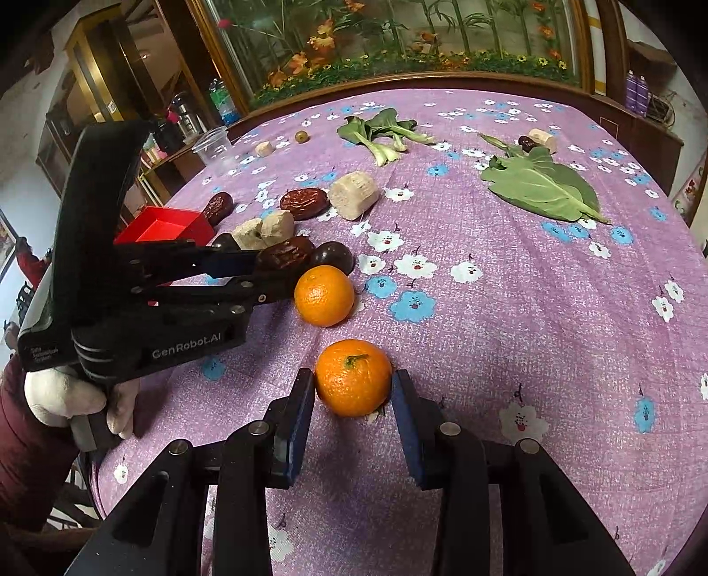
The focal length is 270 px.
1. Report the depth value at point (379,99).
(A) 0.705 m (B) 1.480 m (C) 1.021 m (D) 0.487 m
(D) 0.487 m
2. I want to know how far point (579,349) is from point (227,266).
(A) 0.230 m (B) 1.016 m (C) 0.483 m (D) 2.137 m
(A) 0.230 m
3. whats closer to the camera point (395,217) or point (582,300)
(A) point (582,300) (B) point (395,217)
(A) point (582,300)
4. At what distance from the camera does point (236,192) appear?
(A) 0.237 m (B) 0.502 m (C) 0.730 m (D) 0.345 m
(D) 0.345 m
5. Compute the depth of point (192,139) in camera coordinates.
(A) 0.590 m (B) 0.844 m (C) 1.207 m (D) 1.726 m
(C) 1.207 m
